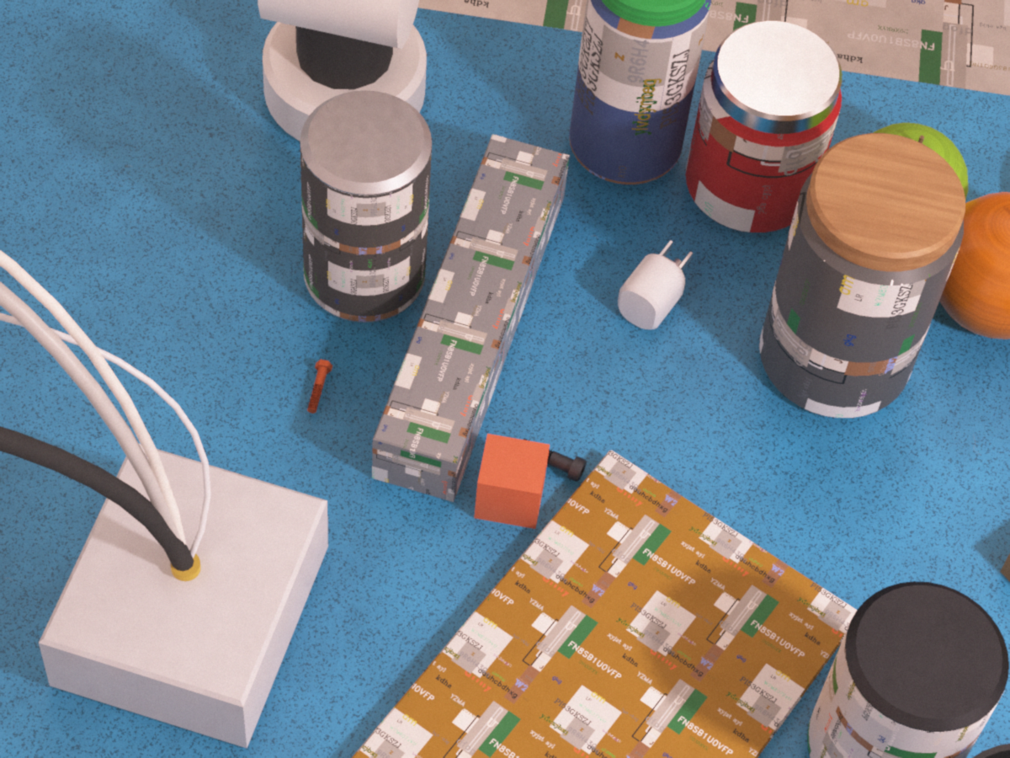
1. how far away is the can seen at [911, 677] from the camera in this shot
Approximately 101.9 cm.
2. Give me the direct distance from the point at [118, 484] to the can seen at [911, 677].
36.6 cm or so.
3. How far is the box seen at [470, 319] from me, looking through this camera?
Estimated at 119.1 cm.
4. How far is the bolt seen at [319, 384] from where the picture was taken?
Close to 120.5 cm.
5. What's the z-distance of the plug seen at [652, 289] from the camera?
About 121.9 cm.
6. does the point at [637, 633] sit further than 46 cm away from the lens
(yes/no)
yes
